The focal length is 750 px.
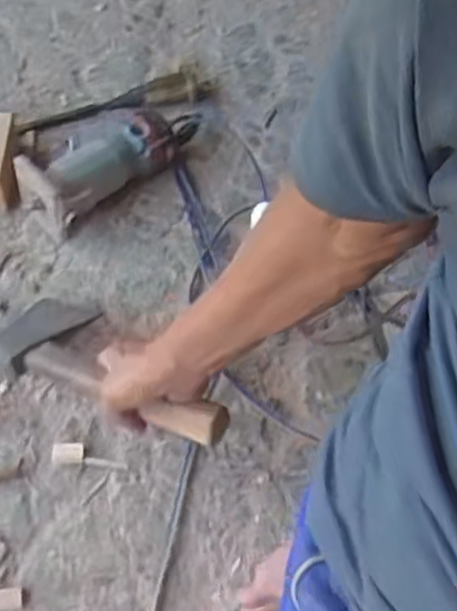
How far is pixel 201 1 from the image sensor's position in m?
1.223

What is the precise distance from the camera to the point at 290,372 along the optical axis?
867 mm

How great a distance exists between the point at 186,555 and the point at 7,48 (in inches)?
31.05

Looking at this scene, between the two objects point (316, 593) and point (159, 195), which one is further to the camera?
point (159, 195)

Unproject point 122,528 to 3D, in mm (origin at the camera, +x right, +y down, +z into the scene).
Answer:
(-108, 225, 761)

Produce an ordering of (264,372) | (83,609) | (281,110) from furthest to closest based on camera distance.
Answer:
(281,110) > (264,372) > (83,609)

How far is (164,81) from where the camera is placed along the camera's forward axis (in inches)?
41.75

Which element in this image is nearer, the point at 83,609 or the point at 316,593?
the point at 316,593

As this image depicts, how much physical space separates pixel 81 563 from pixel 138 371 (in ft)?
0.737

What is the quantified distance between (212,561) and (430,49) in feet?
2.037

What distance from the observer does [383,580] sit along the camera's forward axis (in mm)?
407

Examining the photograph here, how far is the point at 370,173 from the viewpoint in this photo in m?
0.346

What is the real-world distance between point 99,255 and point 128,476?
0.920 feet

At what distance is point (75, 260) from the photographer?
916 mm

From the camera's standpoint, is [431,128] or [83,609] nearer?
[431,128]

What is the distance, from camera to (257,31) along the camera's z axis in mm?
1188

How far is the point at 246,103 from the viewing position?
1093mm

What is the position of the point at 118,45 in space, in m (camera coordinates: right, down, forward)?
(-0.169, -0.398, 1.132)

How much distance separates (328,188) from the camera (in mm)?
372

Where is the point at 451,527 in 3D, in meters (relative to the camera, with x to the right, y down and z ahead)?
(0.108, 0.108, 0.370)

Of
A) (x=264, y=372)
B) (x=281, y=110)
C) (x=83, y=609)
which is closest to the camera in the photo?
(x=83, y=609)

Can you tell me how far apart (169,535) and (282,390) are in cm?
20.5

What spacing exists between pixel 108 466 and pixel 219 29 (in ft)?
2.438
